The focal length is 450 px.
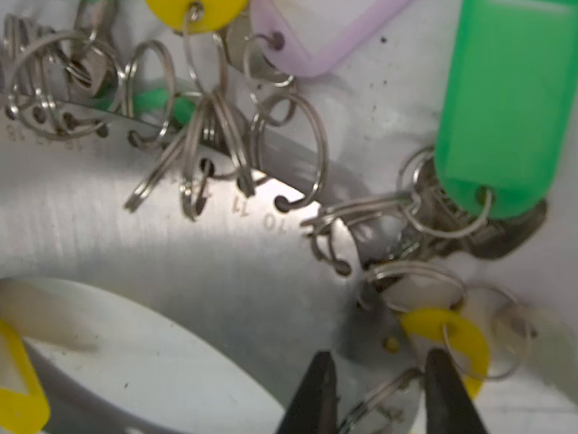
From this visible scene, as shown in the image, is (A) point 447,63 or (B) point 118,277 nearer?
(A) point 447,63

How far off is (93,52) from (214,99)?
0.037 metres

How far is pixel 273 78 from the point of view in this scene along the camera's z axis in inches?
3.80

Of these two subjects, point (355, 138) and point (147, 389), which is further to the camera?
point (147, 389)

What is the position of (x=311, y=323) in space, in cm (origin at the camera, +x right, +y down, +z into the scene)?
(0.6, 2.2, 11.1)

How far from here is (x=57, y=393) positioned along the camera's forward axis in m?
0.177

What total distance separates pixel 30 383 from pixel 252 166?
11.4 centimetres

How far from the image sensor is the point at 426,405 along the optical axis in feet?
0.330

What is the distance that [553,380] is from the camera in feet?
0.311

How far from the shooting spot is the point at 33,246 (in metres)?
0.144

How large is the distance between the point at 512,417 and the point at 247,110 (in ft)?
0.294

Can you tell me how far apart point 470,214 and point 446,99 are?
0.073 feet

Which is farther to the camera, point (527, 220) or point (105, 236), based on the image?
point (105, 236)

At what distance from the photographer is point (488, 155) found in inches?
3.02

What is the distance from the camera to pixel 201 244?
4.56 inches

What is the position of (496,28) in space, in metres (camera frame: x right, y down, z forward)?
(0.036, -0.030, 0.068)

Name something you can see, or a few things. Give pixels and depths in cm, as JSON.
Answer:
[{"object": "light yellow-tagged key", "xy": [577, 381], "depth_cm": 9.2}]

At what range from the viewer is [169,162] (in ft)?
0.358
